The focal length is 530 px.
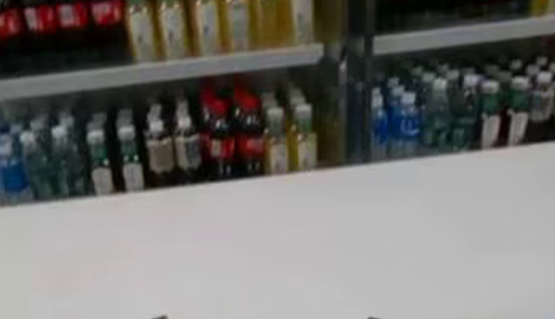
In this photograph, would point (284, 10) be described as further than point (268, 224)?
Yes

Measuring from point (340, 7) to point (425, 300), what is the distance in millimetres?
917

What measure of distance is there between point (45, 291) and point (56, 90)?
0.887 m

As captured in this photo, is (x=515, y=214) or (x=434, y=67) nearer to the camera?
(x=515, y=214)

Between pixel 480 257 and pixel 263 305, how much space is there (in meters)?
0.155

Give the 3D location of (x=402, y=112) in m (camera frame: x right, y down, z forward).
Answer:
(0.309, -0.114, 1.358)

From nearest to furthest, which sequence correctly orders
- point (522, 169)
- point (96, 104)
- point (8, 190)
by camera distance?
point (522, 169), point (8, 190), point (96, 104)

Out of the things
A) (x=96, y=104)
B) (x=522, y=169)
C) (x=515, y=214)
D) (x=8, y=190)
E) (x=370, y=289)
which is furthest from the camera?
(x=96, y=104)

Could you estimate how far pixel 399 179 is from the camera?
472 millimetres

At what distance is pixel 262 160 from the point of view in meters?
1.332

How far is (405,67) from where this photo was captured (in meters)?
1.505

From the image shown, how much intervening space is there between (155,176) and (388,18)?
2.208ft

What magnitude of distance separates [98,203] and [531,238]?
348 mm

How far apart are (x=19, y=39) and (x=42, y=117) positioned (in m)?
0.219

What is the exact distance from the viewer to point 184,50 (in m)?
1.202

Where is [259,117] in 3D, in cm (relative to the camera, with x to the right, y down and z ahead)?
(-4.8, -10.0, 130.3)

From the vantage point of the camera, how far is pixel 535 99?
1.410 meters

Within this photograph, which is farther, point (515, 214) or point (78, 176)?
point (78, 176)

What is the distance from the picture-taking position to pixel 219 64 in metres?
1.198

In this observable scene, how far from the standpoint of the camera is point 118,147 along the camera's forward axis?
4.181 ft

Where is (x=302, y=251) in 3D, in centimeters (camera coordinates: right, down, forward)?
(1.7, 6.7, 38.2)

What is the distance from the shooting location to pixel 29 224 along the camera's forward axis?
432 millimetres

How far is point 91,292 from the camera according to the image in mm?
348
